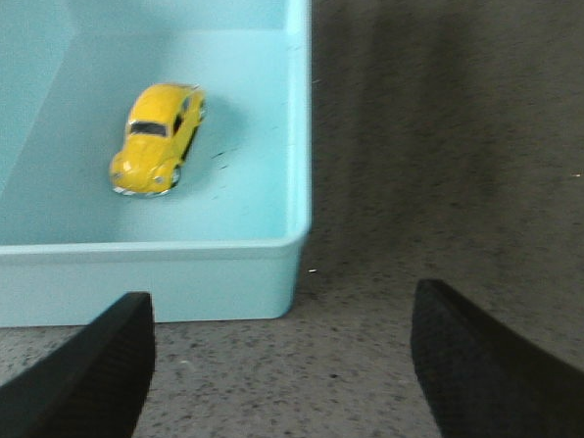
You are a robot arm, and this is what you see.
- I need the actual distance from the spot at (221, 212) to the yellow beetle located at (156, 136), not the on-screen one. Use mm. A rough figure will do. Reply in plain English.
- Around 72 mm, point to point.
